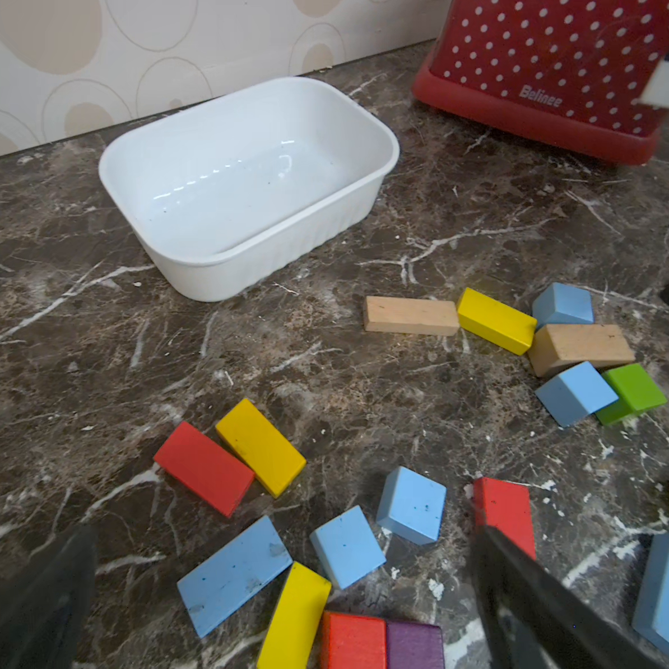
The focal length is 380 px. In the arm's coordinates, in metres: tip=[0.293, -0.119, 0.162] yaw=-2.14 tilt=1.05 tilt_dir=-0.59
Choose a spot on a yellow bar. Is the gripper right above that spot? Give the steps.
Yellow bar: at (296, 618)
Going straight down, the gripper lands at: (275, 573)
Gap right in the picture ≈ 0.012 m
Gap up in the picture ≈ -0.020 m
Picture right, in the arm's axes = (cos(yaw), sin(yaw)) = (cos(-2.14), sin(-2.14)) = (-0.539, -0.842)
Picture up, in the arm's axes = (-sin(yaw), cos(yaw)) = (0.842, -0.539)
Move = gap right × picture right + gap up × picture up = 0.012 × (-0.539, -0.842) + (-0.020) × (0.842, -0.539) = (-0.023, 0.001) m
Goal = tip + move = (0.293, -0.119) + (-0.023, 0.001) = (0.270, -0.118) m
Distance to move = √((-0.023)² + 0.001²) = 0.023 m
Lined up (within 0.02 m)? 0.023 ≥ 0.02, so no
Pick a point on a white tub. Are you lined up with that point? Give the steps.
White tub: at (237, 182)
Going straight down, the gripper lands at: (275, 573)
Gap right in the picture ≈ -0.043 m
Gap up in the picture ≈ 0.326 m
Picture right, in the arm's axes = (cos(yaw), sin(yaw)) = (cos(-2.14), sin(-2.14)) = (-0.539, -0.842)
Picture up, in the arm's axes = (-sin(yaw), cos(yaw)) = (0.842, -0.539)
Move = gap right × picture right + gap up × picture up = -0.043 × (-0.539, -0.842) + 0.326 × (0.842, -0.539) = (0.298, -0.140) m
Goal = tip + move = (0.293, -0.119) + (0.298, -0.140) = (0.591, -0.259) m
Distance to move = √(0.298² + (-0.140)²) = 0.329 m
Lined up (within 0.02 m)? 0.329 ≥ 0.02, so no
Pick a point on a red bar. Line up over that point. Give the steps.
Red bar: at (192, 457)
Going straight down, the gripper lands at: (275, 573)
Gap right in the picture ≈ -0.054 m
Gap up in the picture ≈ 0.060 m
Picture right, in the arm's axes = (cos(yaw), sin(yaw)) = (cos(-2.14), sin(-2.14)) = (-0.539, -0.842)
Picture up, in the arm's axes = (-sin(yaw), cos(yaw)) = (0.842, -0.539)
Move = gap right × picture right + gap up × picture up = -0.054 × (-0.539, -0.842) + 0.060 × (0.842, -0.539) = (0.080, 0.013) m
Goal = tip + move = (0.293, -0.119) + (0.080, 0.013) = (0.373, -0.106) m
Distance to move = √(0.080² + 0.013²) = 0.081 m
Lined up before moving (within 0.02 m)? 0.081 ≥ 0.02, so no
